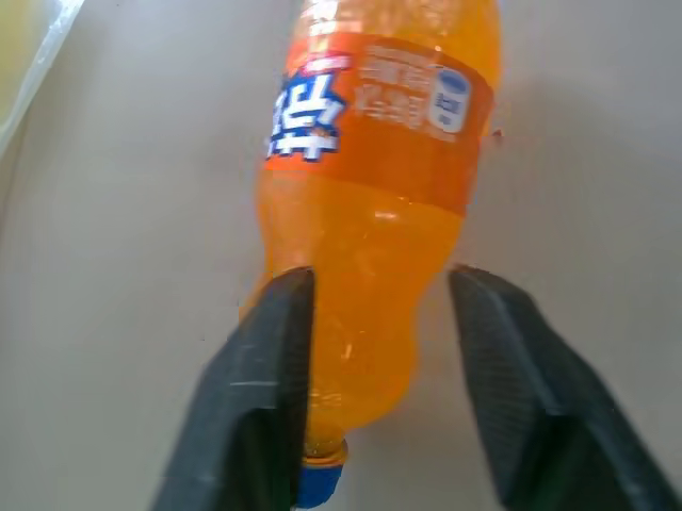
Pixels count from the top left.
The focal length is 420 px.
> Tell me how far into the scene pixel 66,139 sits, measured from the camera. Give it in centimetres. Answer in JSON.
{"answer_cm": 20.4}
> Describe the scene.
A plastic bottle of orange drink with a blue cap lies on a plain greyish surface, with two dark gripper fingers on either side of its neck end. Its orange label has white lettering. Part of a pale yellow object with a translucent edge shows in the top left corner.
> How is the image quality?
Soft and slightly blurry
> Tell me how far into the scene the bottle at 375,202 sits, measured from the camera. Give it in centimetres. Answer in JSON.
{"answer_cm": 10.6}
> distance from pixel 115,66 to the bottle at 375,202 (centimetres)? Answer in JSON.
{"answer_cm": 16.5}
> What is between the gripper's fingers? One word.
Bottle
